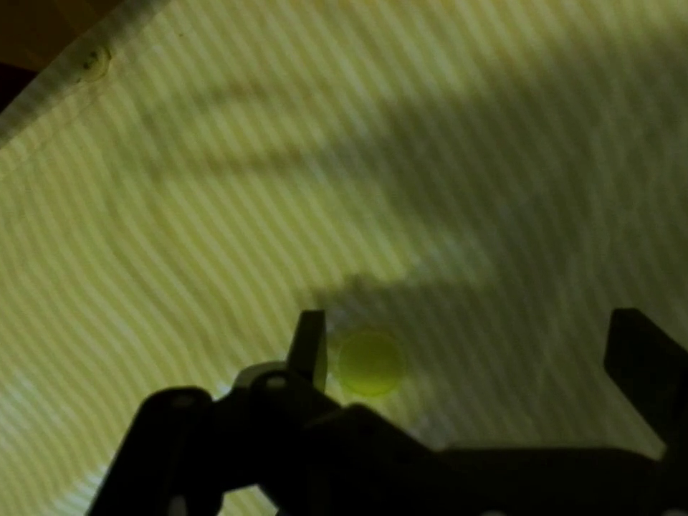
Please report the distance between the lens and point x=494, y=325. It's 21.5 centimeters away.
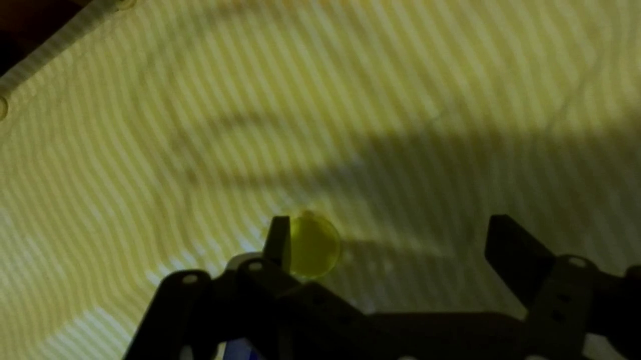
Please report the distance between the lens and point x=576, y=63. It's 15.1 centimeters away.
